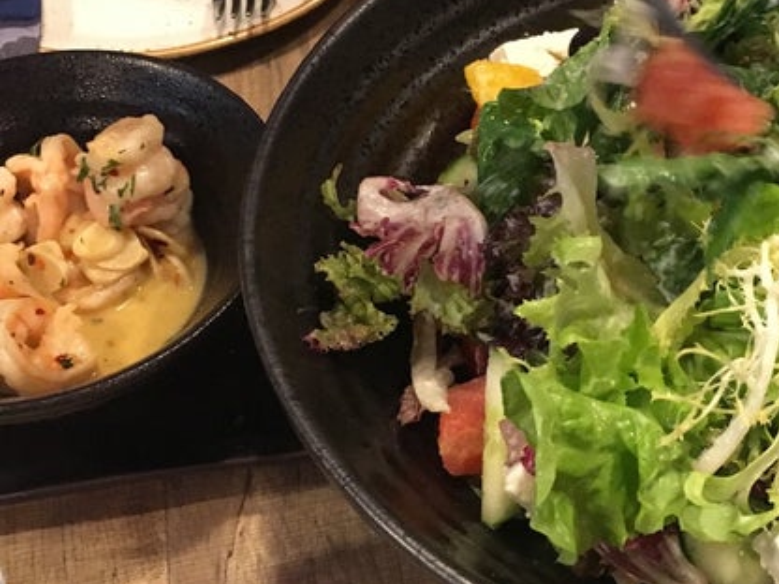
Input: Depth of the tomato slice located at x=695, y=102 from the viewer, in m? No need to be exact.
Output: 0.71 m
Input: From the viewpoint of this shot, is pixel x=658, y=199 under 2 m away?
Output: yes
